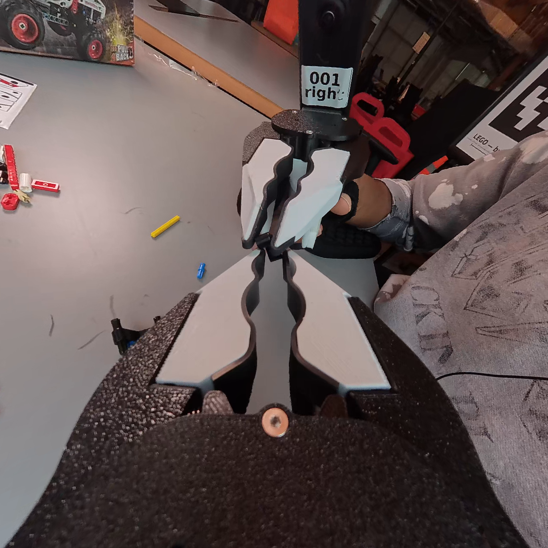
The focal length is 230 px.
[request] Tell me the distance from the viewpoint to the beam at 265,238. (in mm) Leave out the unit.
[reply] 123
[request] Guess how far the blue pin at 201,270 is from the lens. (in mm) Leave out the unit.
[reply] 215
[request] Based on this photo, what's the distance between the yellow axle at 165,226 and the spot at pixel 441,292 (mm)? Leave out the unit.
[reply] 294
[request] Less than 100 mm from the camera: is that where the yellow axle at 165,226 is? Answer yes or no.
[reply] No
